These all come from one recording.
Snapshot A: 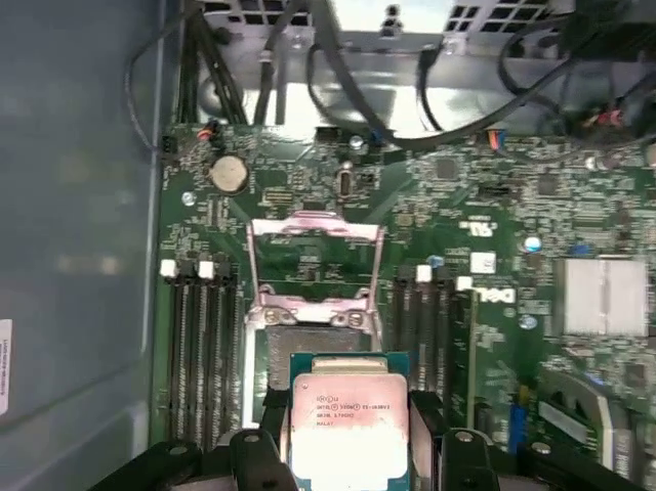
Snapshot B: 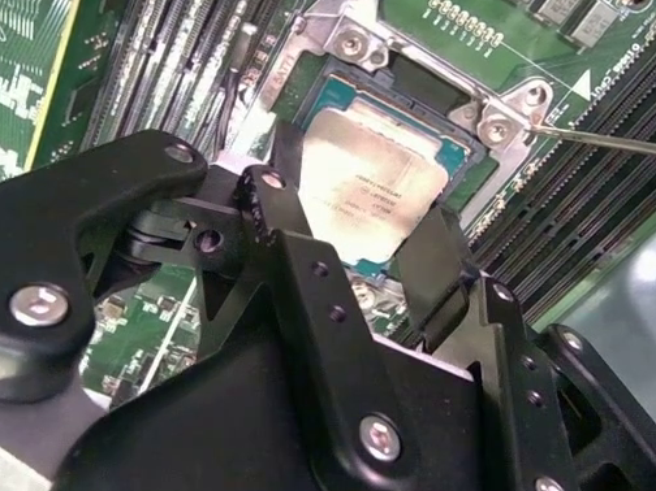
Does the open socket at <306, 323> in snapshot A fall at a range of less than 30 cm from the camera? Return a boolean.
True
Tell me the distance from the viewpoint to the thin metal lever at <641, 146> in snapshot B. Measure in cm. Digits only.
10.9
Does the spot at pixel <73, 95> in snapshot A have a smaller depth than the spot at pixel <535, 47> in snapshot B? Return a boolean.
False
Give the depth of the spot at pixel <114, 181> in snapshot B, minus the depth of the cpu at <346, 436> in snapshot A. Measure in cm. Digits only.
-6.1
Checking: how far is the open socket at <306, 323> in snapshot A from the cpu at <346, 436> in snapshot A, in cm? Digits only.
8.5
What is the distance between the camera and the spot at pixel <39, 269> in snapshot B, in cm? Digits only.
6.6
